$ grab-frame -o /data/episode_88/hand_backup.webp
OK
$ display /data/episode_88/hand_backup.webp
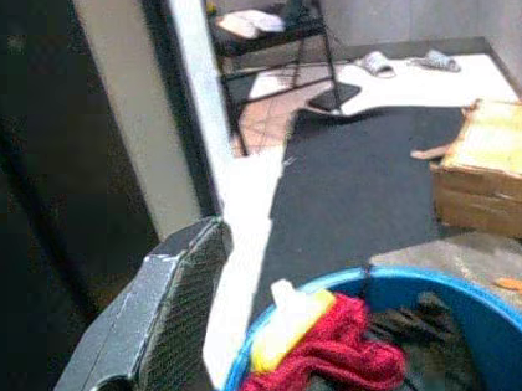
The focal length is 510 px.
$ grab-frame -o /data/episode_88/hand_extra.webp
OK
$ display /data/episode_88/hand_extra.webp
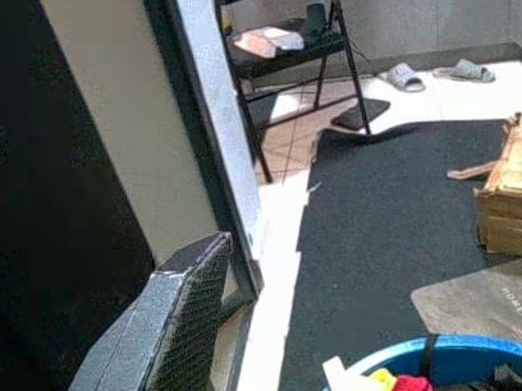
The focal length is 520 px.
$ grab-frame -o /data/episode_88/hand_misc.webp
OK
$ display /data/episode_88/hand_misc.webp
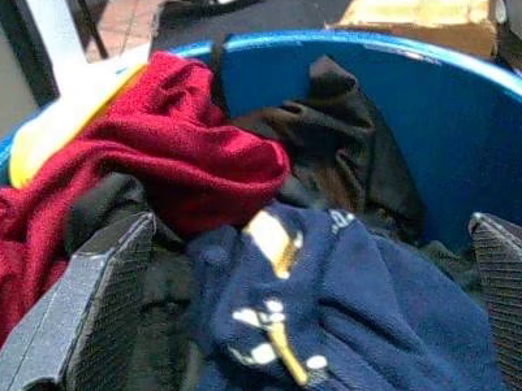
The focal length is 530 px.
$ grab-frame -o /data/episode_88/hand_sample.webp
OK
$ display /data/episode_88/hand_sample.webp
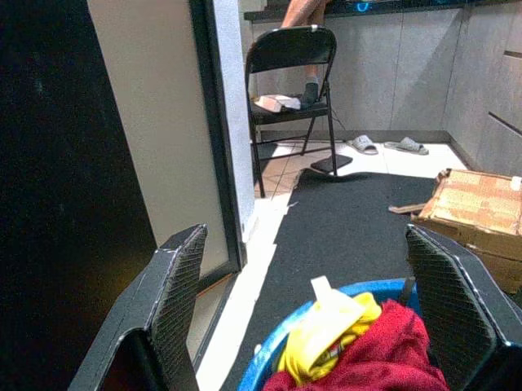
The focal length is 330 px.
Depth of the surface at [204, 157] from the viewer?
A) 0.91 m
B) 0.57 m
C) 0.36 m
A)
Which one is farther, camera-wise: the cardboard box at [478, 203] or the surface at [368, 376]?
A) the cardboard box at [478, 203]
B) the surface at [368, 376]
A)
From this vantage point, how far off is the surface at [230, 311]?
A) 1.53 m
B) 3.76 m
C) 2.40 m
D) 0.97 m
D)
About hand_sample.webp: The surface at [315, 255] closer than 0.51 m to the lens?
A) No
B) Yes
A)
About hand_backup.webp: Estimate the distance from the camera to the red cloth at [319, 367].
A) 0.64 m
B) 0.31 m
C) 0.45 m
C)
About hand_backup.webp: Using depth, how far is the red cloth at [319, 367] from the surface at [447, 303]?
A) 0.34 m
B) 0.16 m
B)
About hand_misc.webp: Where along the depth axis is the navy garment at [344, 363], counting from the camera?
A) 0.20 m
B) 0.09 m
A)
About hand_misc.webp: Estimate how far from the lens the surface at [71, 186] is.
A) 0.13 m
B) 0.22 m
B)
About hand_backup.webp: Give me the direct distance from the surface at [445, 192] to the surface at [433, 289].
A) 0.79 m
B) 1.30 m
A)
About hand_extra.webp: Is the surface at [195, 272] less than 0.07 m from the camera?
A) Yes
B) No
B)
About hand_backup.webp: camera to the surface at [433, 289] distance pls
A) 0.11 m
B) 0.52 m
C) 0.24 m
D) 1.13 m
B)
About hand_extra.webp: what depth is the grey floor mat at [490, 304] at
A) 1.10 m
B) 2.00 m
A)
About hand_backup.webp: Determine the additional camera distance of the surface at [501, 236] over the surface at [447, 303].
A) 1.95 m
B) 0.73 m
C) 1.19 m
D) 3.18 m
B)
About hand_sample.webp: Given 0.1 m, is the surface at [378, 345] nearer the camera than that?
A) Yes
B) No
B)
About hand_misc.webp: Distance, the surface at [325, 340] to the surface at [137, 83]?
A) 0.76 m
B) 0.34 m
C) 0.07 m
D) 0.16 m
D)
